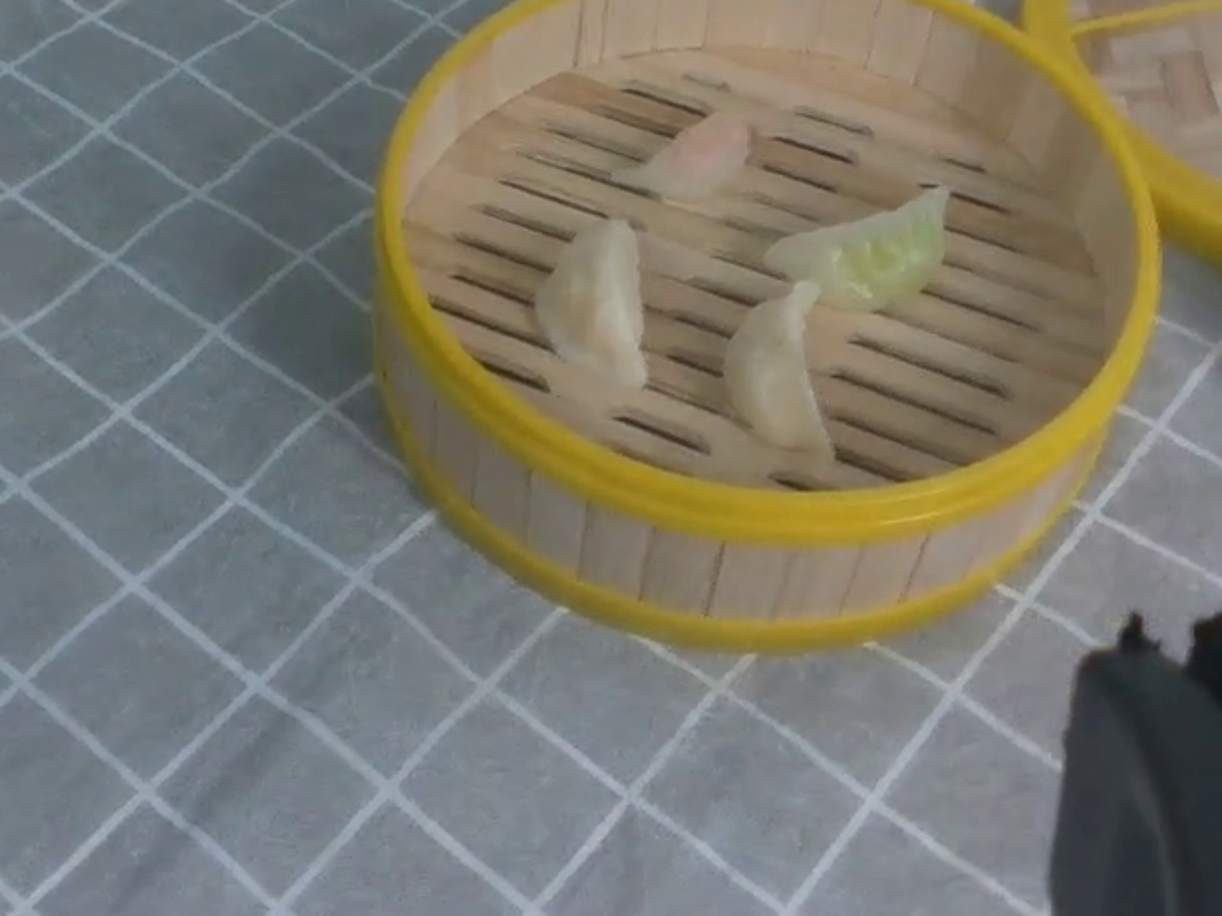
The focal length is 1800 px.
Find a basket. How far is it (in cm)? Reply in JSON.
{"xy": [718, 543], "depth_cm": 45.6}
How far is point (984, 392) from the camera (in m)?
0.52
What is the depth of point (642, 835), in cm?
45.9
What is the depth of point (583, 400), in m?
0.51
